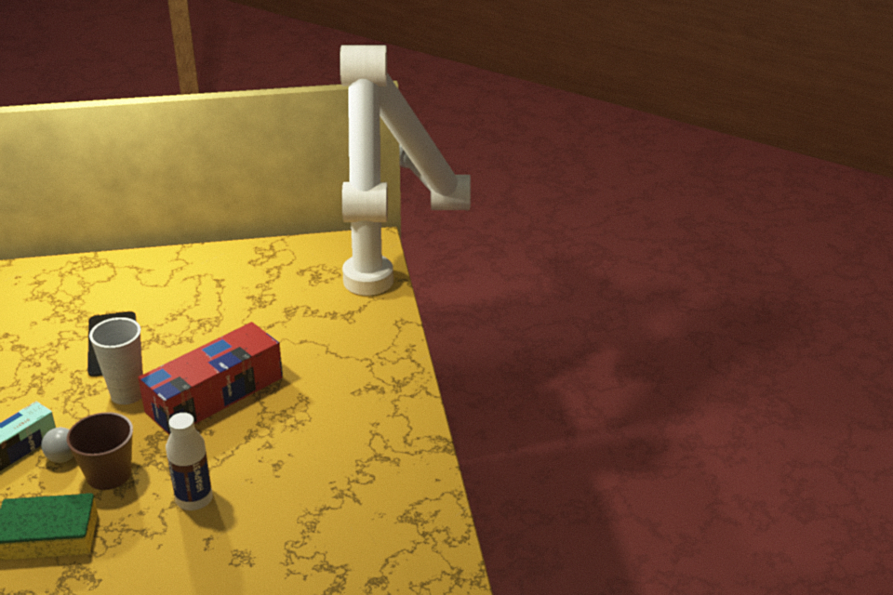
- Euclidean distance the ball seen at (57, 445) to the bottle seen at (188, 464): 0.22 m.
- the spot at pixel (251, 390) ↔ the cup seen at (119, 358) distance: 0.20 m.
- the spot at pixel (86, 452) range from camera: 1.57 m.
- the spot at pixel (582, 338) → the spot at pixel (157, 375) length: 1.45 m.
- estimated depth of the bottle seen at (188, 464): 1.47 m.
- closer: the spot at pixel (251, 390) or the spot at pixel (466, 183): The spot at pixel (251, 390).
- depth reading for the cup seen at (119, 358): 1.63 m.
